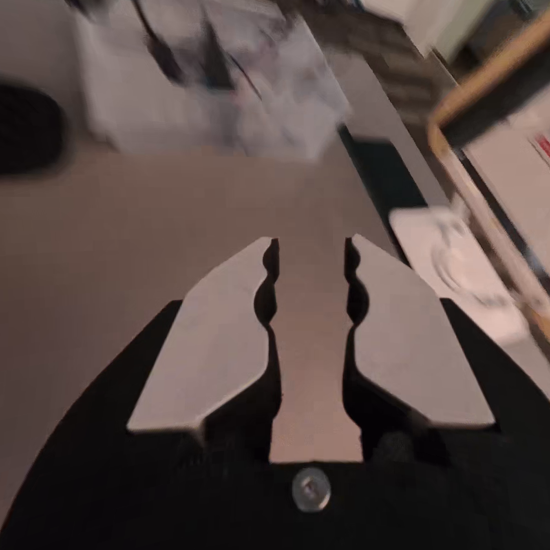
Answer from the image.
how far behind pixel [352, 376], depth-wise, is pixel [348, 168]? Use a full sentence.
From the camera, pixel [348, 168] is more distant than pixel [352, 376] by 44.7 centimetres.

Quick one: pixel [443, 378] nearer the lens than pixel [22, 397]? Reply YES or NO.
YES

Is pixel [269, 111] nearer to the camera than pixel [311, 404], or the other way round? Use a full sentence.
Checking pixel [311, 404] against pixel [269, 111], the one with less depth is pixel [311, 404].

Estimate the camera's range to pixel [80, 243]. Use a full sentence.
As far as I can tell, pixel [80, 243] is 34.7 centimetres from the camera.

What's the 3D distance pixel [80, 243] to pixel [443, 378]? Use a full sentence.
Pixel [443, 378] lies at a distance from pixel [80, 243] of about 36.1 centimetres.

